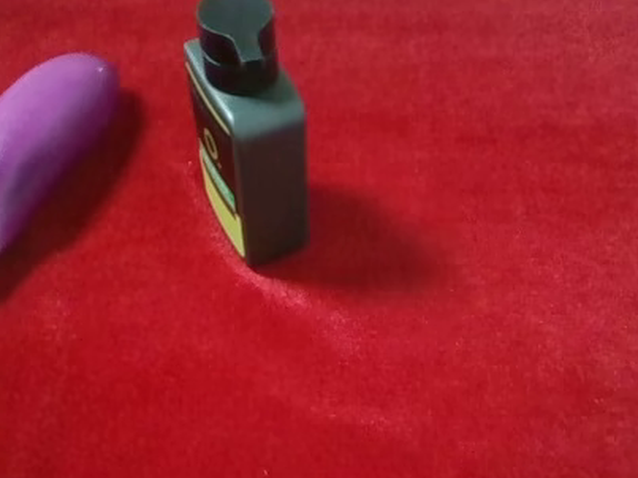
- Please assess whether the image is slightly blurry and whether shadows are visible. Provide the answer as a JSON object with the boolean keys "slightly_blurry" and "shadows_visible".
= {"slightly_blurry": true, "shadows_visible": true}
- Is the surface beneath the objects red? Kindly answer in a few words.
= Yes, it is red.
- Tell me the distance between the point at 174,443 and the red cloth at 516,383. Answer in cm.
= 14.9
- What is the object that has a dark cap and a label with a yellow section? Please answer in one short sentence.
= It is a small bottle.
- What depth does the camera see the spot at 250,151 at (cm)?
= 38.6
